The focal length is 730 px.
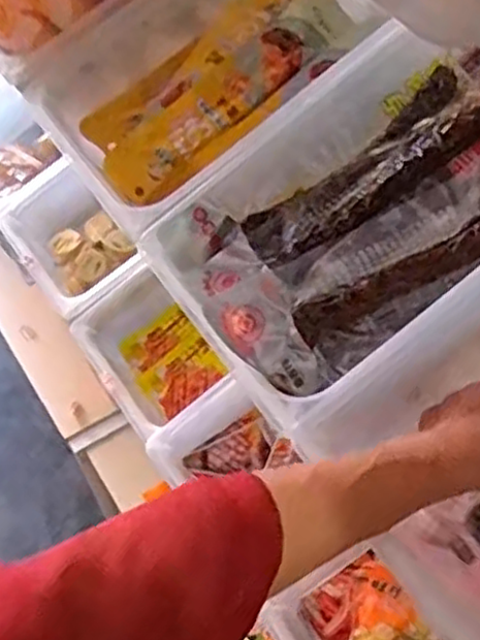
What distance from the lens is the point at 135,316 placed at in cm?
88.5

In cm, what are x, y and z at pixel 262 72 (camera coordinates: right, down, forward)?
(1.9, -20.0, 60.5)

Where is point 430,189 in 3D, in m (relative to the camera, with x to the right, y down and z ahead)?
(0.128, -0.087, 0.488)

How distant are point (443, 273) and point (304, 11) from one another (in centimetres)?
27.5

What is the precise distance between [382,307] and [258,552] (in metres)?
0.212

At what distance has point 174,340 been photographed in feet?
2.978

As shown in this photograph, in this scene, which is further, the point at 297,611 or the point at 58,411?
the point at 58,411

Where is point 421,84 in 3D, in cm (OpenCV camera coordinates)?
(13.2, -17.0, 53.1)

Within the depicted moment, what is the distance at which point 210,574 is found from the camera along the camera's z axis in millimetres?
308

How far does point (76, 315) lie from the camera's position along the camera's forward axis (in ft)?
2.805

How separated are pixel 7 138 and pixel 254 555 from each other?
91.8 cm

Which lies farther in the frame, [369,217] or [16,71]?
[16,71]

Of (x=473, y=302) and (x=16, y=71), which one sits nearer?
(x=473, y=302)

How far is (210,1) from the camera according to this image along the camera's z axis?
0.659 meters

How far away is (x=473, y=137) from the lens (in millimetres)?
491

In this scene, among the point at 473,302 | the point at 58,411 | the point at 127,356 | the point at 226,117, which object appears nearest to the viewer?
the point at 473,302

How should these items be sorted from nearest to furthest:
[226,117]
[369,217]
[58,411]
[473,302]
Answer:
[473,302] → [369,217] → [226,117] → [58,411]

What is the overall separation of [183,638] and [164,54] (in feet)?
1.737

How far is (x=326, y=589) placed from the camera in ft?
2.260

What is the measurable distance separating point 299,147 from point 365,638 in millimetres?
436

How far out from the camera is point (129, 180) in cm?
61.9

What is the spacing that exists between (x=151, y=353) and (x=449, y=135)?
50.9 cm

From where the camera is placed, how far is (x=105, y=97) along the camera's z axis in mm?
675
